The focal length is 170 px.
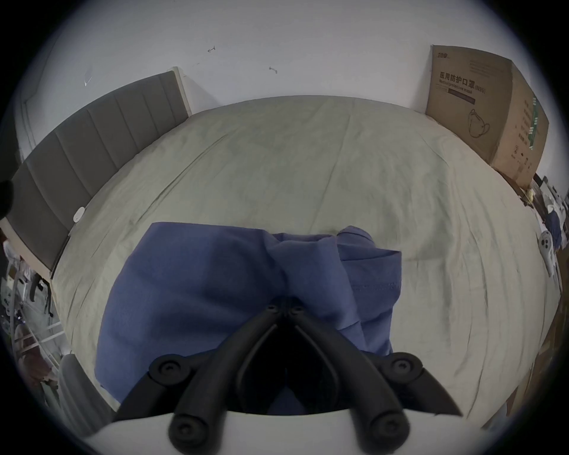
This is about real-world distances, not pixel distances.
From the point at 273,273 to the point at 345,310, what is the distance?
0.178 ft

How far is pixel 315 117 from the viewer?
388 mm

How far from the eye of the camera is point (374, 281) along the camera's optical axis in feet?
0.34

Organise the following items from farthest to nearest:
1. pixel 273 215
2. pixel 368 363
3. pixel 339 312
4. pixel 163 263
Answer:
pixel 273 215
pixel 163 263
pixel 339 312
pixel 368 363

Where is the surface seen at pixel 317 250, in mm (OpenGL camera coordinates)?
(20, -13, -99)

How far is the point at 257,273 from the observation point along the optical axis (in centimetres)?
11.8

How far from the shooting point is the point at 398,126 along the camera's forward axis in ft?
1.15

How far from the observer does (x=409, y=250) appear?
0.13 m

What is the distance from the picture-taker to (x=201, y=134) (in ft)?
1.36

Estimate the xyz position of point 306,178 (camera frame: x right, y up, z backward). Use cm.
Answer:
(2.8, 6.2, -20.7)

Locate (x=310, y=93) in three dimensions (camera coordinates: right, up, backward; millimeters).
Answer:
(146, 739, -729)

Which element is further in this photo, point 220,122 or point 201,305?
point 220,122

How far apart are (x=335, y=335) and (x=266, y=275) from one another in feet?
0.21

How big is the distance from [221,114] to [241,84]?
1.210 ft

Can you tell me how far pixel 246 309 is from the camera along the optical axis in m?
0.11

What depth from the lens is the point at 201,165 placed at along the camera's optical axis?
0.27 meters

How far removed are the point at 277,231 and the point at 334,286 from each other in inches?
3.24

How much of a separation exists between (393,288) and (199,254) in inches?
5.99

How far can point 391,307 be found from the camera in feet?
0.32

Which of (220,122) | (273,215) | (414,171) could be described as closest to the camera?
(273,215)

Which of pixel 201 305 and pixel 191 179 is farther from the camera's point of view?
pixel 191 179

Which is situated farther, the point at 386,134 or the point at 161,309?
the point at 386,134

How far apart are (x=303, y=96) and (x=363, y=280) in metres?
0.92
